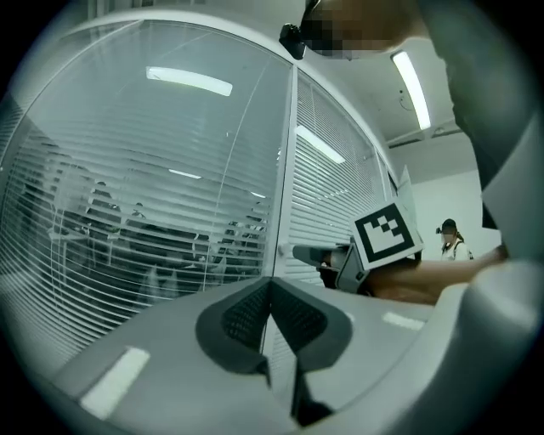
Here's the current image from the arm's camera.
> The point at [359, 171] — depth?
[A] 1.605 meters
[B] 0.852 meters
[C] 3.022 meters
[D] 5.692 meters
B
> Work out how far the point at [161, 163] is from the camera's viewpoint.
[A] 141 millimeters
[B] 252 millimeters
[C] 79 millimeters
B
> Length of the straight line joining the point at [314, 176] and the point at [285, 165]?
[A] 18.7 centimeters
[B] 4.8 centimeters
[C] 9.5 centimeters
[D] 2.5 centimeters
A
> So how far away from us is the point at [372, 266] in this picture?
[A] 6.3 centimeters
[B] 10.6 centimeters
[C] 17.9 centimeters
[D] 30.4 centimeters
B
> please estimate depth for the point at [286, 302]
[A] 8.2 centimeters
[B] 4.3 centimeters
A
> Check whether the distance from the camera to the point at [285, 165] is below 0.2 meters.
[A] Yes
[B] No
B
